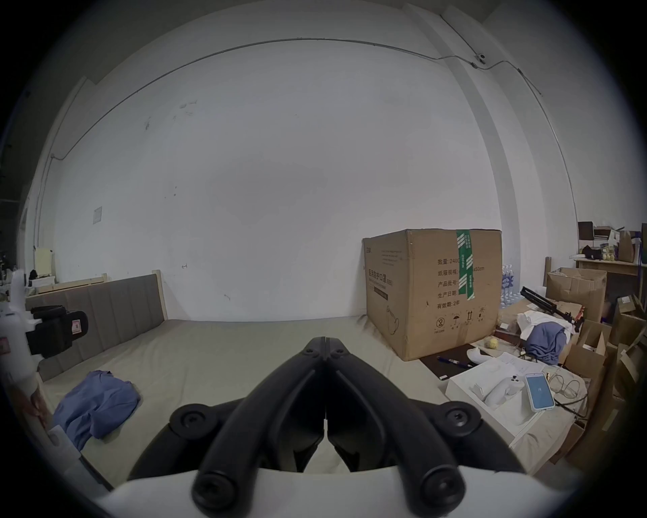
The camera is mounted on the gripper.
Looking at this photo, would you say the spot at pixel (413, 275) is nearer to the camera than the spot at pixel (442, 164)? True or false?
true
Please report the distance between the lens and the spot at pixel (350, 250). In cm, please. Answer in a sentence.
In camera coordinates, the spot at pixel (350, 250) has a depth of 120.8 cm.
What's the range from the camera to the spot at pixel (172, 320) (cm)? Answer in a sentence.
The spot at pixel (172, 320) lies at roughly 110.0 cm from the camera.
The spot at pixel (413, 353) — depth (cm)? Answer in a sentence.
From where the picture was taken, the spot at pixel (413, 353) is about 62.2 cm away.
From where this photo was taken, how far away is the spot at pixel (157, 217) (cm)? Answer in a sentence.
The distance from the camera to the spot at pixel (157, 217) comes out to 110.2 cm.
